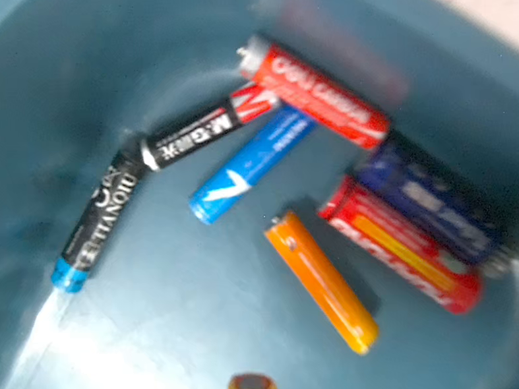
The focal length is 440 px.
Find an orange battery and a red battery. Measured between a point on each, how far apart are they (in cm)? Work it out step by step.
Orange battery: pixel (289, 237), depth ≈ 13.0 cm
Red battery: pixel (359, 215), depth ≈ 12.2 cm
Difference across the image ≈ 2.0 cm
Depth difference = 13.0 - 12.2 = 0.8 cm
Total distance = √(difference across the image² + depth difference²) = √(2.0² + 0.8²) = 2.2 cm
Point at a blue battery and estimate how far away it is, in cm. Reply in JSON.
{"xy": [289, 124], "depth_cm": 12.5}
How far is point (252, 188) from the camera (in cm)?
13.2
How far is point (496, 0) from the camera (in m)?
0.125
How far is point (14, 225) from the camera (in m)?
0.117
